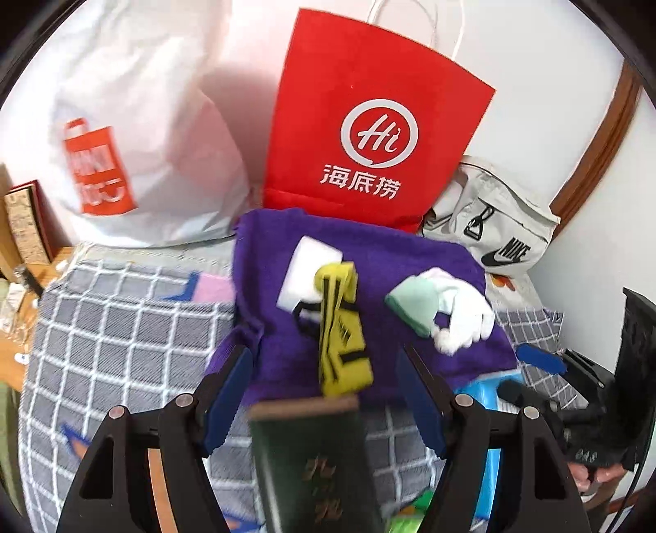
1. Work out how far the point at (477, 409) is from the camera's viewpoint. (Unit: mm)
65mm.
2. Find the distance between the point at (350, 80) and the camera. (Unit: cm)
18.1cm.
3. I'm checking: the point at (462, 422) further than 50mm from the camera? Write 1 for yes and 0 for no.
1
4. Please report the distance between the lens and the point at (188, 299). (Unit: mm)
233mm.
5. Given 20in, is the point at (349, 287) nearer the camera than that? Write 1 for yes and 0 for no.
1
